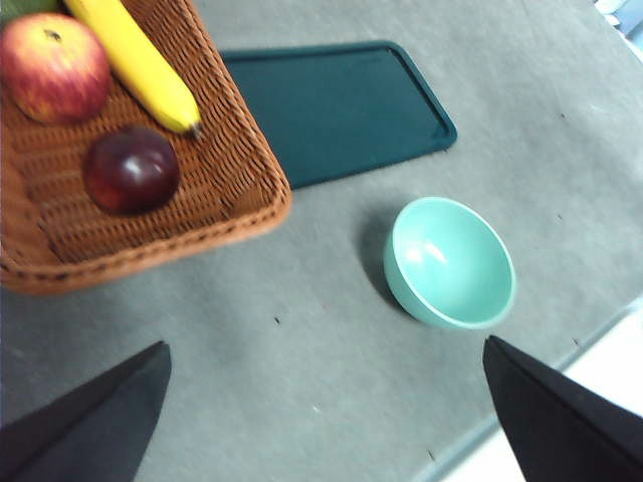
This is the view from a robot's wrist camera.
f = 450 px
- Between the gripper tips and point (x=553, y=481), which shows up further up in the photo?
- The gripper tips
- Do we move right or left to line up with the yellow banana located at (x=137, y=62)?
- Left
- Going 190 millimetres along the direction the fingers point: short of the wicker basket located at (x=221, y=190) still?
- Yep
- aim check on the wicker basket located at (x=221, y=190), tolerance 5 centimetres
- Nope
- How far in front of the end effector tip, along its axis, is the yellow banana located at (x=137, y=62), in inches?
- Around 11.1 inches
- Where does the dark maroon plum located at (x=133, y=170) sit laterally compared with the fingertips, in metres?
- Left by 0.128 metres
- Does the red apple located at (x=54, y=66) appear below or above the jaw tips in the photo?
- Above
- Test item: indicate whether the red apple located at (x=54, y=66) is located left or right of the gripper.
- Left
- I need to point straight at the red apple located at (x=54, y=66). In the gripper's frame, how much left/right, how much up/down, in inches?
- Left by 7.2 inches, up by 2.9 inches
